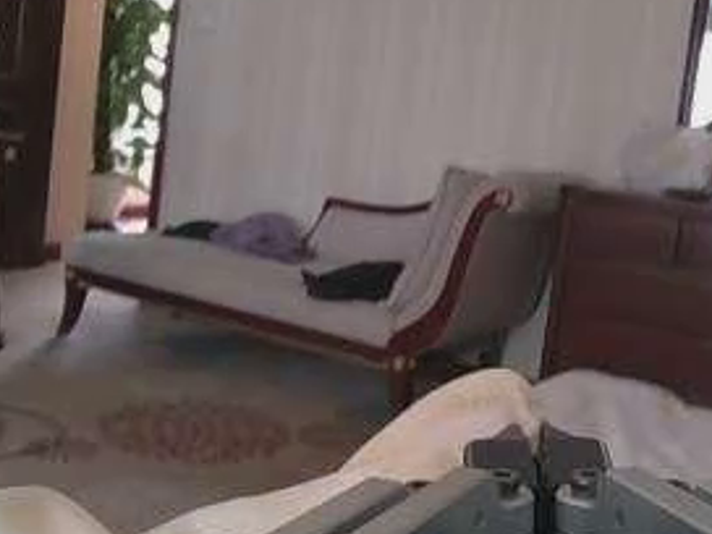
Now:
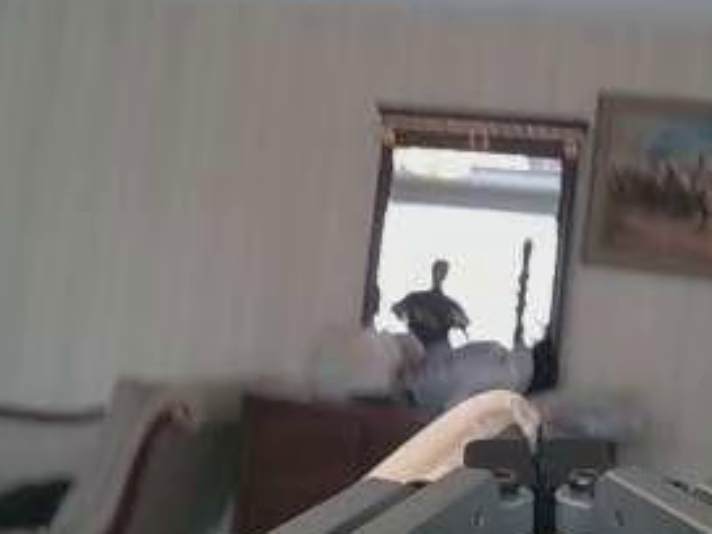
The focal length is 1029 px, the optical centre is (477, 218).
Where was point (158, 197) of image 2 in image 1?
[479, 3]
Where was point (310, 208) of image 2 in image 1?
[627, 10]
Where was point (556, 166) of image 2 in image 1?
out of view
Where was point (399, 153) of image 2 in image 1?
out of view
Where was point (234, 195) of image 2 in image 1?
out of view
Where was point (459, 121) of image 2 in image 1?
out of view
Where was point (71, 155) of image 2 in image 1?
out of view
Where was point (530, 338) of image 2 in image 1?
out of view
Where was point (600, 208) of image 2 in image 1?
out of view
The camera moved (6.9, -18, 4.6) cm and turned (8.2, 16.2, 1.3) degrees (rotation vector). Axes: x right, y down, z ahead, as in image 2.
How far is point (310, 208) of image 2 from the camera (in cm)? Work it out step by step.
In image 1: (627, 10)
Lens distortion: small
Without the rotation = (627, 10) rotated by (-8.2, -16.2, -1.3) degrees = (331, 161)
Disparity in y = 161 - 208 = -47 px
Pixels from centre = 161 - 218 = -57 px
Depth = (focal length · move down - pixels from centre · move ahead) / disparity = (1029 · (-18) - (-57) · 4.6) / (-47) = (-18522 - (-262.2)) / (-47) = -18259.8 / (-47) = 388.5 cm
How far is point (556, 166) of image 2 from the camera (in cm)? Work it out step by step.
In image 1: out of view, so can't triangulate
Estimated depth ≈ 361.9 cm
